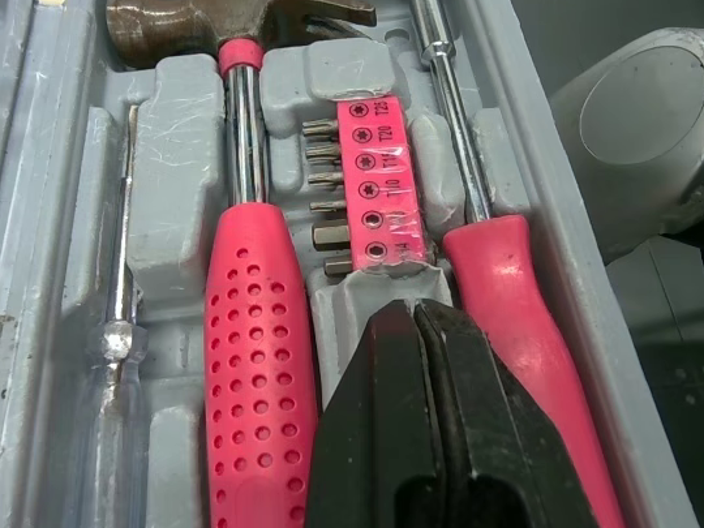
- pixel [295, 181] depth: 12.4 centimetres.
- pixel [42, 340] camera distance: 10.3 centimetres.
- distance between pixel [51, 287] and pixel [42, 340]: 1.1 centimetres.
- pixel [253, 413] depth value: 9.4 centimetres.
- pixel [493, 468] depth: 5.7 centimetres.
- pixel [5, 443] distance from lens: 9.3 centimetres.
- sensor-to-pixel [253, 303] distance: 10.2 centimetres.
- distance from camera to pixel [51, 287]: 10.7 centimetres.
